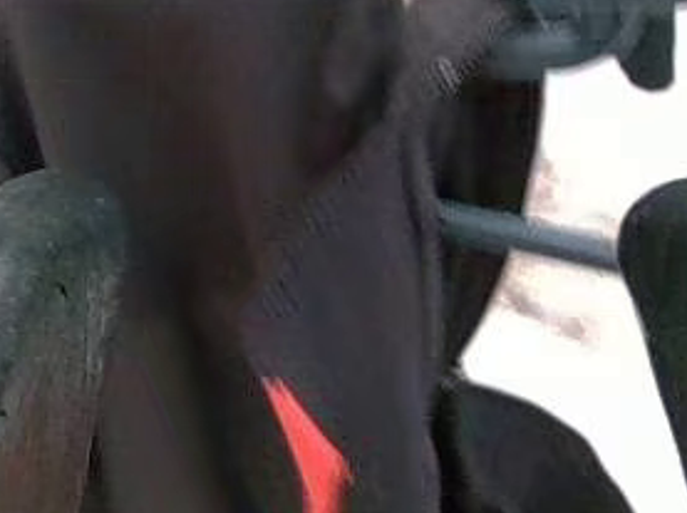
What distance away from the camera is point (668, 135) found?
4.142 ft

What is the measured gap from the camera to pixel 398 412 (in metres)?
0.186

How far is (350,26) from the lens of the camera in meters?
0.167

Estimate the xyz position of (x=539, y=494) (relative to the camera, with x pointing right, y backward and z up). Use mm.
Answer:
(65, -349, -78)

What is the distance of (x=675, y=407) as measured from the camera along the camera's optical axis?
9.4 cm

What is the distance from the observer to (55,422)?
0.241 feet

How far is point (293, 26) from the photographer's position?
0.554 feet

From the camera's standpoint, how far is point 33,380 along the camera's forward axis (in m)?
0.069

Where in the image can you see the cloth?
(254,308)

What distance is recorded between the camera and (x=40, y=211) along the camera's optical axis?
0.276 ft
